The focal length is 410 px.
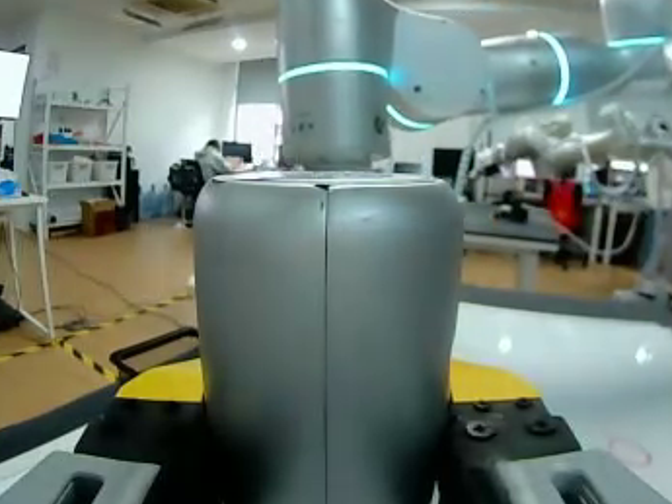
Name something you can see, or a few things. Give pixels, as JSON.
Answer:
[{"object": "probe", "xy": [326, 345]}]

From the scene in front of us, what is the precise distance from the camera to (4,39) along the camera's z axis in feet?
11.661

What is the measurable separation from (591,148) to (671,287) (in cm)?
110.4

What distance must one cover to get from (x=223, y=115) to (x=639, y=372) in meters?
6.066

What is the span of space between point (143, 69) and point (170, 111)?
28.16 inches

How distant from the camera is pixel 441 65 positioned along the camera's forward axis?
0.370m

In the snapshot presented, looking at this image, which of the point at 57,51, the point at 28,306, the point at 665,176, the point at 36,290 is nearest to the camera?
the point at 665,176

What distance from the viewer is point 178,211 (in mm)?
5353

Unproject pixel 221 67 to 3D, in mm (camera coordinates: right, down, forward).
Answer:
(-1710, -2675, 5456)

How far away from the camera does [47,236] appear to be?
3578 millimetres

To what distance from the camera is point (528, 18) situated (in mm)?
3264

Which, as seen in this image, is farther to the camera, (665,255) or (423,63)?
(665,255)

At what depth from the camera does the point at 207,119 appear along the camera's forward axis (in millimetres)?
5495

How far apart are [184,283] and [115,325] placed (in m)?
0.903

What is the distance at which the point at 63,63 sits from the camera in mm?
3651

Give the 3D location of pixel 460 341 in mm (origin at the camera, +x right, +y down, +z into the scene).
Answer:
(165, 124, 530)

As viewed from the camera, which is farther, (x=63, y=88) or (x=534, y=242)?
(x=63, y=88)

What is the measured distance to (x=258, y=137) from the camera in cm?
535.5
